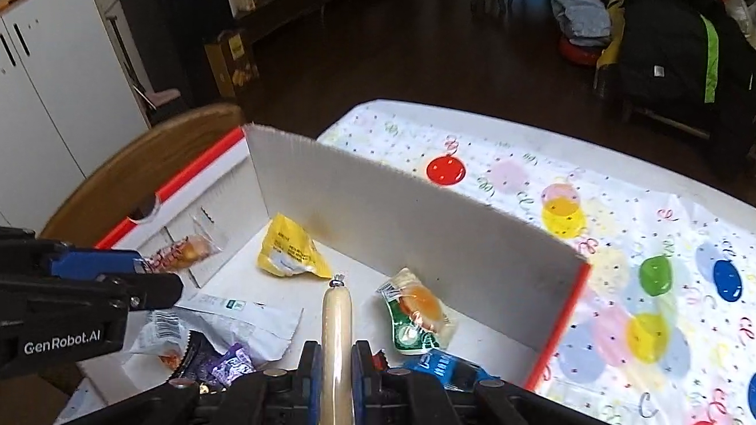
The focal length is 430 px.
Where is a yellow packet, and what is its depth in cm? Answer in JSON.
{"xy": [289, 257], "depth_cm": 33.8}
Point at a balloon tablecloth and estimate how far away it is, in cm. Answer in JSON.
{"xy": [655, 269], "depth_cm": 30.2}
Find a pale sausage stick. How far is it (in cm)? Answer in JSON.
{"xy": [337, 326], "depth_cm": 14.5}
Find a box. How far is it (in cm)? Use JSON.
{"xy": [397, 234], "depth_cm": 30.4}
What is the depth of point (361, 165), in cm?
28.3
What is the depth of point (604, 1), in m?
2.232
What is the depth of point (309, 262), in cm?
34.1
